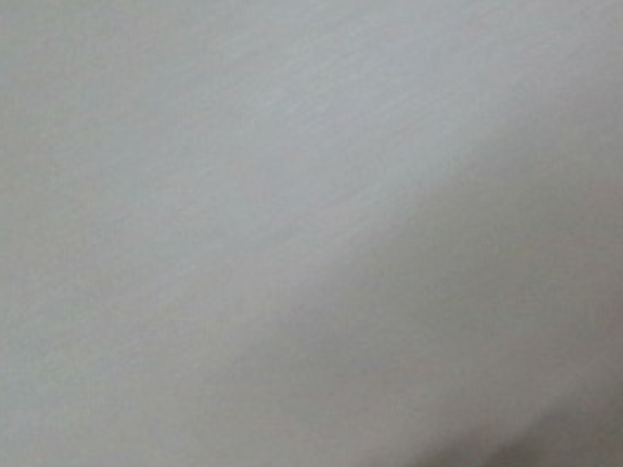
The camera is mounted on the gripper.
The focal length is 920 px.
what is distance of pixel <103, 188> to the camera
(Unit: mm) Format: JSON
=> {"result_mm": 227}
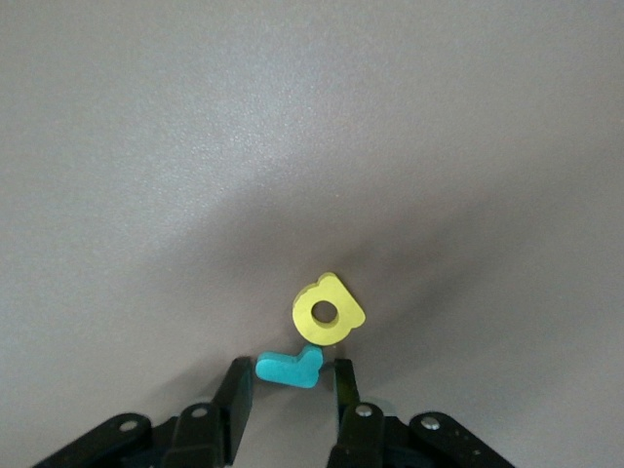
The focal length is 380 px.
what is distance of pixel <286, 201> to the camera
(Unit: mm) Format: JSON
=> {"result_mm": 149}
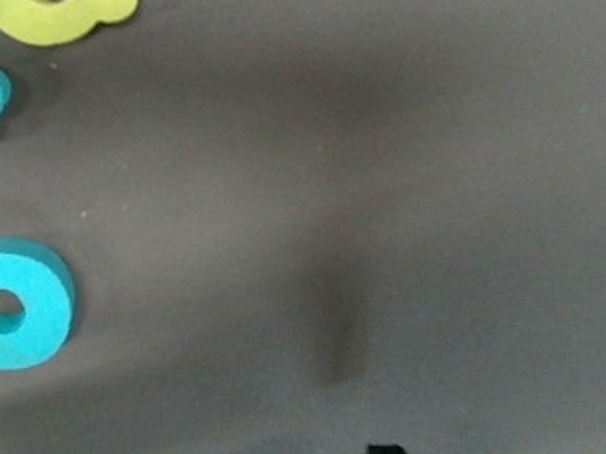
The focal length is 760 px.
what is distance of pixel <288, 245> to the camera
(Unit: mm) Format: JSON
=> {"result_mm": 149}
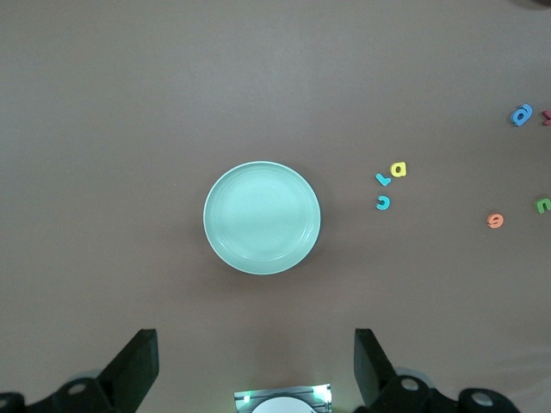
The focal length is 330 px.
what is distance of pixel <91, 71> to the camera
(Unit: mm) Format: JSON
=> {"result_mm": 530}
